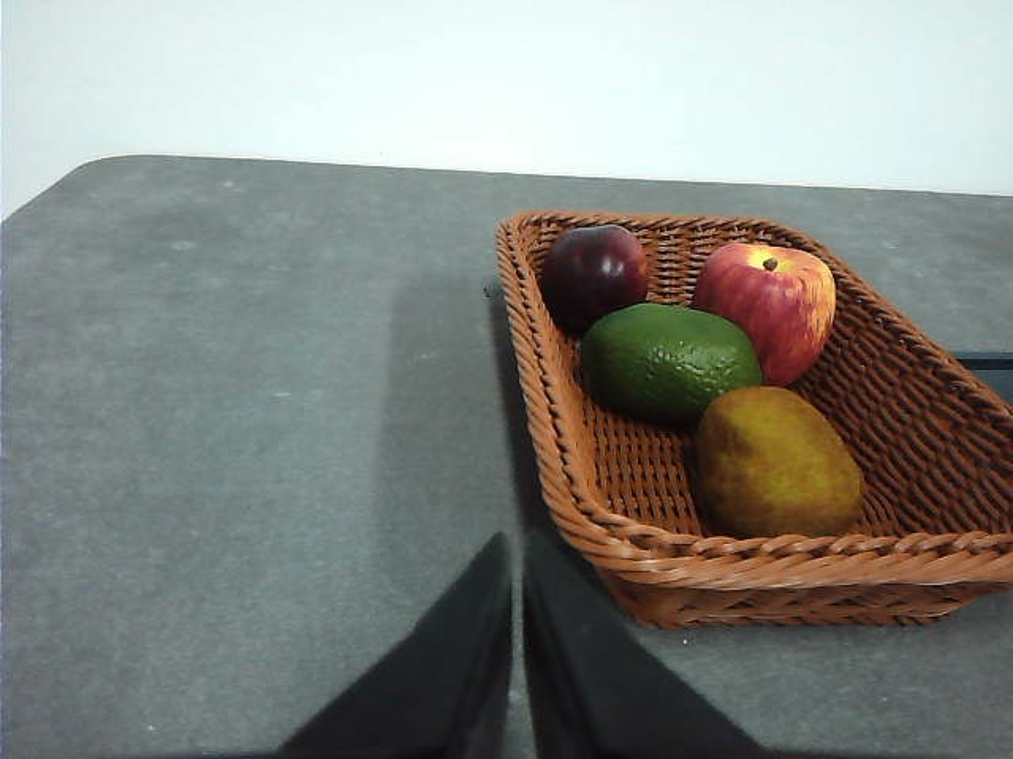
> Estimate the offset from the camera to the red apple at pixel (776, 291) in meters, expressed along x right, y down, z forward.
(0.125, -0.043, 0.348)
